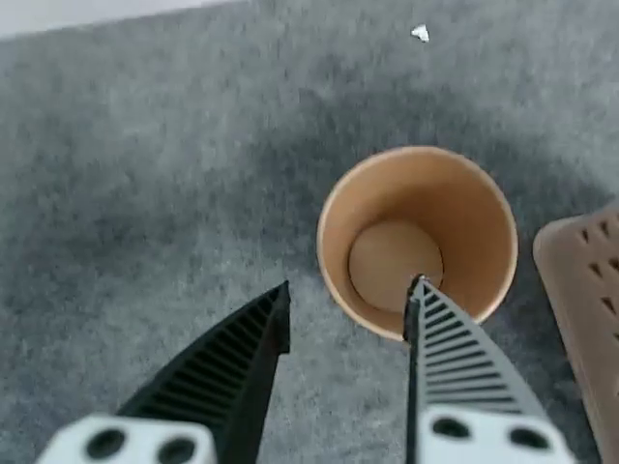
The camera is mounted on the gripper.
* **the point at <515, 339> depth estimate:** 23.1 cm
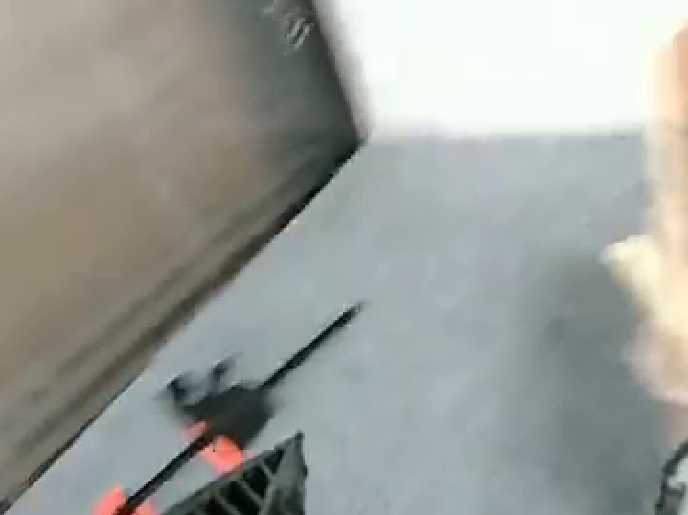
* **the point at <480, 152> depth estimate:** 66.2 cm
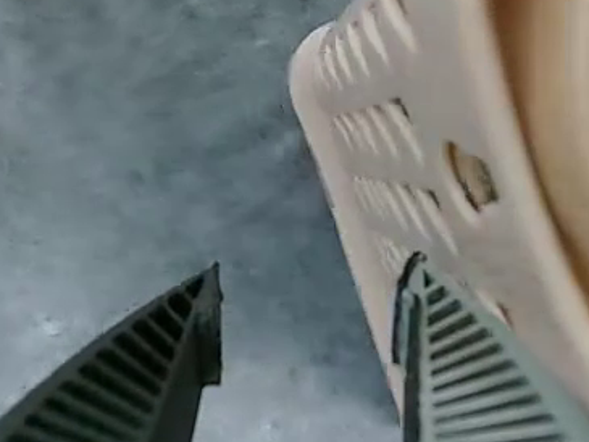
* **the point at <250, 291> depth estimate:** 25.2 cm
